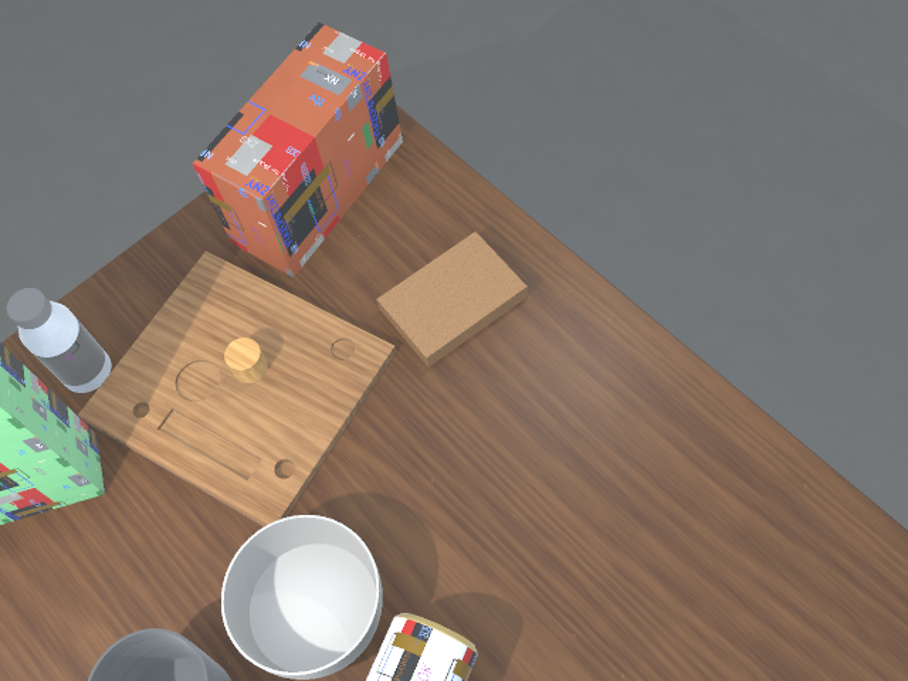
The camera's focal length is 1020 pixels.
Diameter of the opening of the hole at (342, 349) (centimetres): 2.1
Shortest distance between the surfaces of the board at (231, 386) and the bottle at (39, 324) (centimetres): 0.5
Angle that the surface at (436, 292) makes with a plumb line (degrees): 90
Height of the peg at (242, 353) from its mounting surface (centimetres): 2.7
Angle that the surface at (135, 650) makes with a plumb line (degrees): 2
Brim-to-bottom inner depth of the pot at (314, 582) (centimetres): 5.0
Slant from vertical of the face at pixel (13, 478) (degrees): 0
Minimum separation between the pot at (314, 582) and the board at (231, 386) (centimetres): 1.8
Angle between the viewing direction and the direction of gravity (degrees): 27
